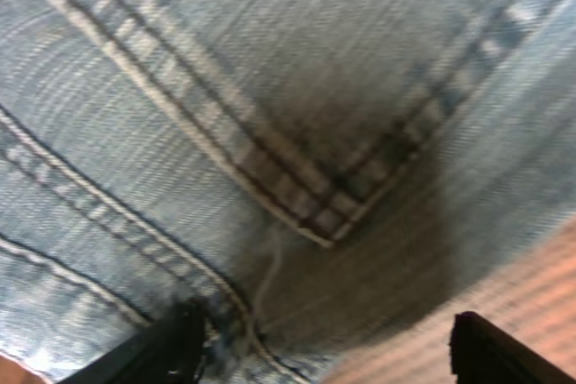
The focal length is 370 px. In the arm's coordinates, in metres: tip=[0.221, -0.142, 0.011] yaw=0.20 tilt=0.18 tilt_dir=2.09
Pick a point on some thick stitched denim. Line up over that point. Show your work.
Thick stitched denim: pixel (144, 177)
Where the gripper would land: (330, 292)
Offset right in the picture ≈ -0.050 m
Offset up in the picture ≈ 0.035 m
Picture right, in the arm's axes = (cos(yaw), sin(yaw)) = (cos(0.20), sin(0.20)) = (0.980, 0.199)
Picture up, in the arm's axes = (-sin(yaw), cos(yaw)) = (-0.199, 0.980)
Move = offset right · picture right + offset up · picture up = -0.050 · (0.980, 0.199) + 0.035 · (-0.199, 0.980) = (-0.056, 0.024) m
Goal = tip + move = (0.221, -0.142) + (-0.056, 0.024) = (0.165, -0.118) m
Distance to move = √((-0.056)² + 0.024²) = 0.061 m
Lined up to begin with (within 0.02 m)? 0.061 ≥ 0.02, so no
